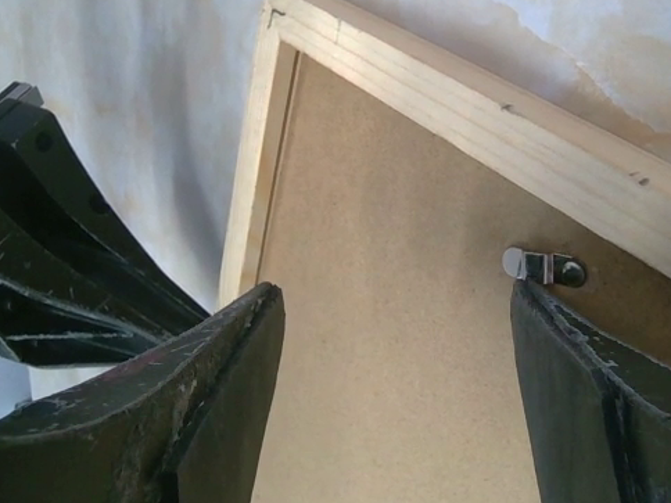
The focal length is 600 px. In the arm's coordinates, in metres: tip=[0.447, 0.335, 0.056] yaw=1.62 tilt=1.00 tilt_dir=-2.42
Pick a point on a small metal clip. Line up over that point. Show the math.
Small metal clip: pixel (541, 268)
Spot straight below the gripper: (468, 273)
Error right in the image ≈ 0.028 m
Error up in the image ≈ 0.008 m
Image right, in the arm's axes = (cos(yaw), sin(yaw)) = (cos(1.62), sin(1.62)) = (-0.049, 0.999)
Image up, in the arm's axes = (-sin(yaw), cos(yaw)) = (-0.999, -0.049)
Move = error right × image right + error up × image up = 0.028 × (-0.049, 0.999) + 0.008 × (-0.999, -0.049) = (-0.009, 0.028) m
New position = tip + move = (0.447, 0.335) + (-0.009, 0.028) = (0.438, 0.363) m
Length of the move = √((-0.009)² + 0.028²) = 0.029 m
Lined up before moving (within 0.02 m)? 0.029 ≥ 0.02, so no
